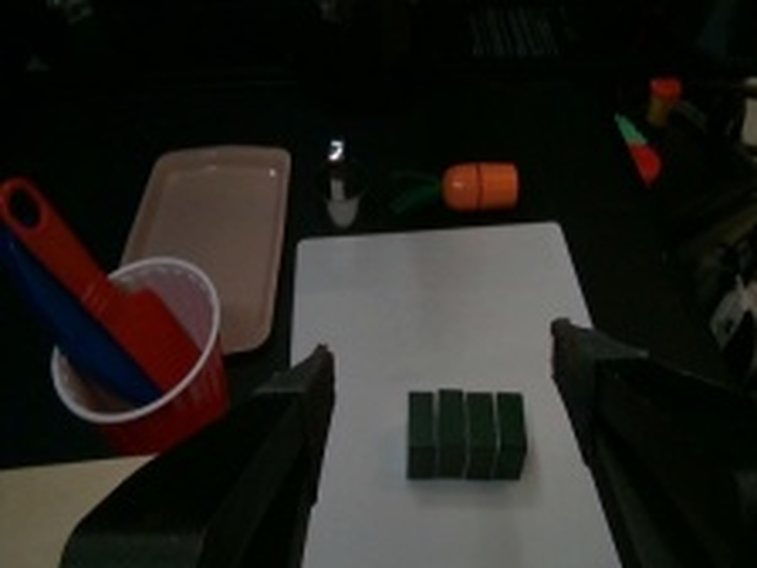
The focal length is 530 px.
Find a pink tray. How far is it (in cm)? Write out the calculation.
Position in the image: (221, 211)
Edge pixels: (129, 235), (280, 254)
Apparent size = √((280 − 129)² + (254 − 235)²) = 152 px
Real size ≈ 14.3 cm
Depth = focal length × real size ÷ apparent size = 530 × 14.3 ÷ 152 = 49.9 cm
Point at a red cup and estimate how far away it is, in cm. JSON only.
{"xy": [201, 397], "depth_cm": 32.3}
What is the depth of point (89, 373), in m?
0.318
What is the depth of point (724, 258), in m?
0.993
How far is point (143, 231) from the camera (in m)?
0.508
